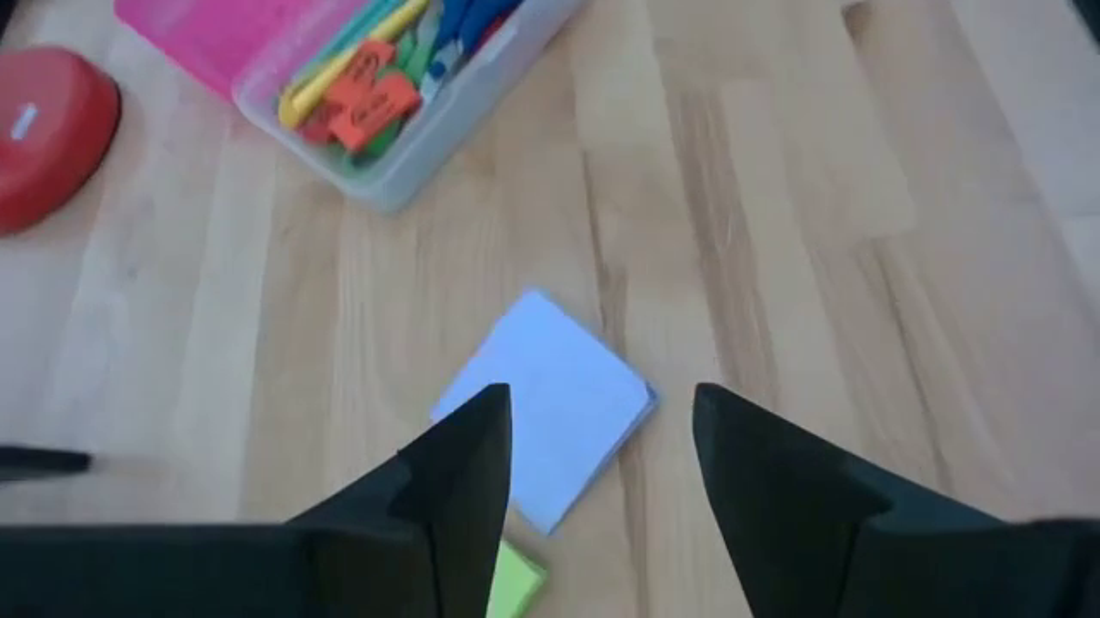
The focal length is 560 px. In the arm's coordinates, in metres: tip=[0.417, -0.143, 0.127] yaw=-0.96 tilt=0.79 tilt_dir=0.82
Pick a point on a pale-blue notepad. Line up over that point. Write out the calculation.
Pale-blue notepad: pixel (581, 397)
Spot straight below the gripper: (648, 486)
Offset right in the image ~ -0.023 m
Offset up in the image ~ 0.035 m
Image right, in the arm's axes = (cos(yaw), sin(yaw)) = (cos(-0.96), sin(-0.96)) = (0.574, -0.819)
Image up, in the arm's axes = (-sin(yaw), cos(yaw)) = (0.819, 0.574)
Move = offset right * image right + offset up * image up = -0.023 * (0.574, -0.819) + 0.035 * (0.819, 0.574) = (0.015, 0.039) m
Target = tip + move = (0.417, -0.143) + (0.015, 0.039) = (0.432, -0.104) m
Distance to move = sqrt(0.015**2 + 0.039**2) = 0.042 m
Lined up before moving (within 0.02 m)? 0.042 >= 0.02, so no
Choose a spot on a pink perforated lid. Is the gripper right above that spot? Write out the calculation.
Pink perforated lid: pixel (212, 33)
Spot straight below the gripper: (648, 486)
Offset right in the image ~ -0.267 m
Offset up in the image ~ 0.298 m
Image right, in the arm's axes = (cos(yaw), sin(yaw)) = (cos(-0.96), sin(-0.96)) = (0.574, -0.819)
Image up, in the arm's axes = (-sin(yaw), cos(yaw)) = (0.819, 0.574)
Move = offset right * image right + offset up * image up = -0.267 * (0.574, -0.819) + 0.298 * (0.819, 0.574) = (0.091, 0.390) m
Target = tip + move = (0.417, -0.143) + (0.091, 0.390) = (0.508, 0.247) m
Distance to move = sqrt(0.091**2 + 0.390**2) = 0.400 m
Lined up (within 0.02 m)? 0.400 >= 0.02, so no
